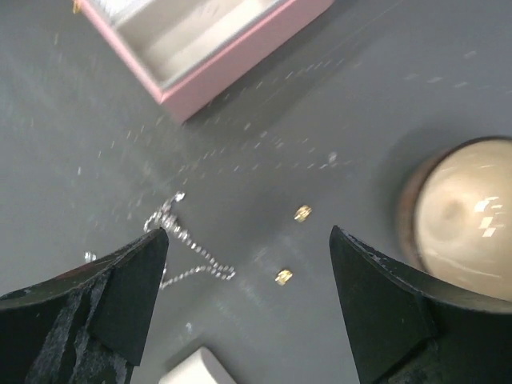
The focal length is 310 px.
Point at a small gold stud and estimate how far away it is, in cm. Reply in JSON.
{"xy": [302, 212], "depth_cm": 28.3}
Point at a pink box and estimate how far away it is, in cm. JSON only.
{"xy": [187, 48], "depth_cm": 23.0}
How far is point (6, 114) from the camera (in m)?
0.26
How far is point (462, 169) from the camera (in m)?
0.26
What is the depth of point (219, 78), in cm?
23.7
